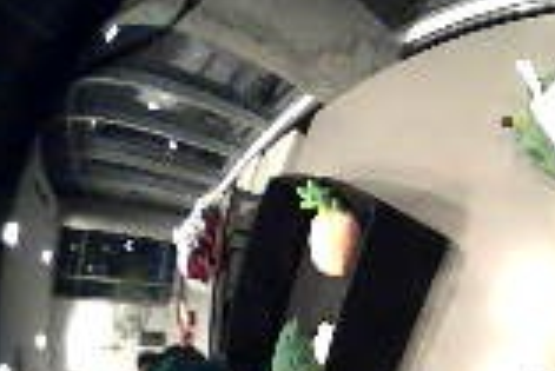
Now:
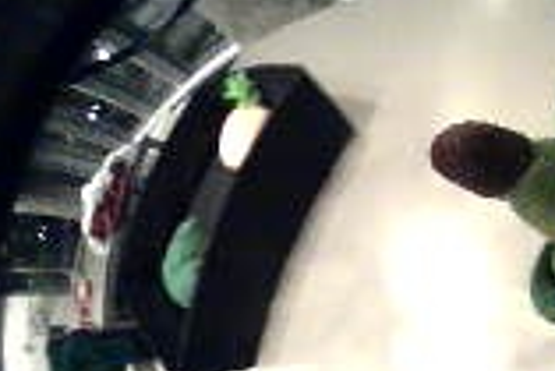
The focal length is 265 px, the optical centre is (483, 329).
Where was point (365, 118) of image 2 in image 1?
[457, 227]
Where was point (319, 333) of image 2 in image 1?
out of view
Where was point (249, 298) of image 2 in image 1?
out of view
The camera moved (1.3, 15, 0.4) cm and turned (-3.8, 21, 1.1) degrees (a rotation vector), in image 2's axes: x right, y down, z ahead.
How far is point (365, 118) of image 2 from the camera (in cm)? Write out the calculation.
Match in image 1: (457, 227)
Lens distortion: too large to triangulate
Depth ≈ 30.3 cm
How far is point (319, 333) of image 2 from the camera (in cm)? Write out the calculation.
Match in image 1: out of view, so can't triangulate
Depth ≈ 31.7 cm
